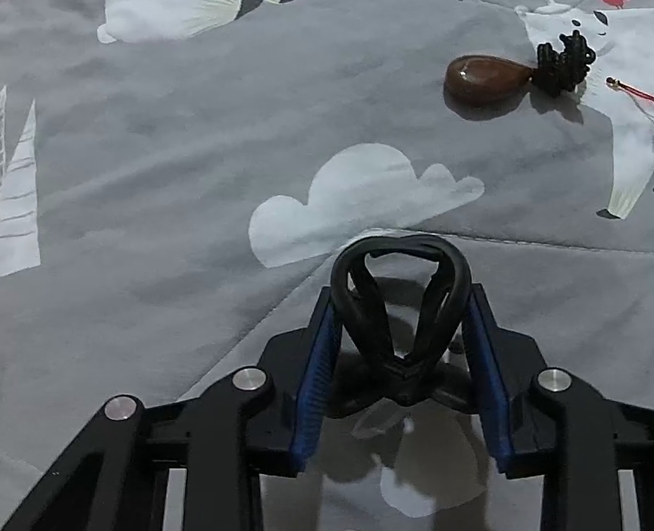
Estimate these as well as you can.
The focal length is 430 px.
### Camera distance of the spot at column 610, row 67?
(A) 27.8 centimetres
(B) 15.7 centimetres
B

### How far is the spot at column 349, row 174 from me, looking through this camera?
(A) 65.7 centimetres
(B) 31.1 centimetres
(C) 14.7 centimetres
C

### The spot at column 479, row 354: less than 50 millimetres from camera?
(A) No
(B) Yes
A

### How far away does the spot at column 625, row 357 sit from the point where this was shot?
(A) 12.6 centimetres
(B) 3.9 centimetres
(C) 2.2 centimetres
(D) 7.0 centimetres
A

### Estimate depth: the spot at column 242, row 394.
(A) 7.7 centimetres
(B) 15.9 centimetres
A

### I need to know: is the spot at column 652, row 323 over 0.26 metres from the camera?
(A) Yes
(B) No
B

